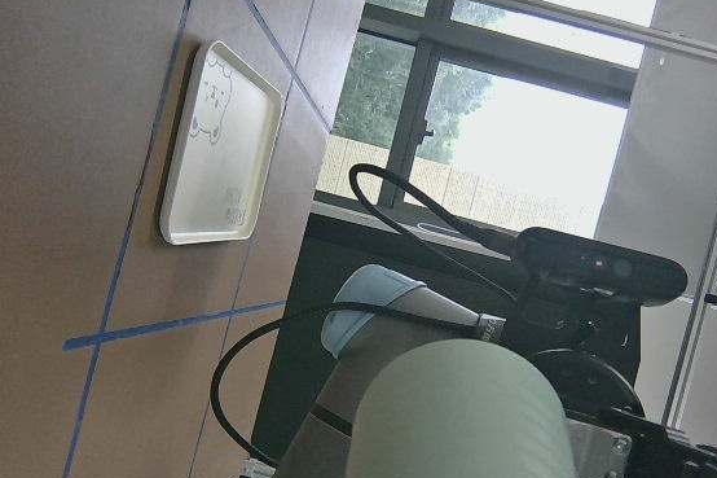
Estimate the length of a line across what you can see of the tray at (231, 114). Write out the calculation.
Real span ≈ 22.2 cm
Opposite edges: (202, 241), (244, 60)
Apparent span = √((244 − 202)² + (241 − 60)²) = 186 px
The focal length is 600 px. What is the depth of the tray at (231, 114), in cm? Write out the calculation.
Depth = focal length × real span / apparent span = 600 × 22.2 / 186 = 71.6 cm
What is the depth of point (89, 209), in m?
0.49
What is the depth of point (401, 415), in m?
0.15
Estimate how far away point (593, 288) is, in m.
0.31
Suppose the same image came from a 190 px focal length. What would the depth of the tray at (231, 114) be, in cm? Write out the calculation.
Depth = focal length × real span / apparent span = 190 × 22.2 / 186 = 22.7 cm
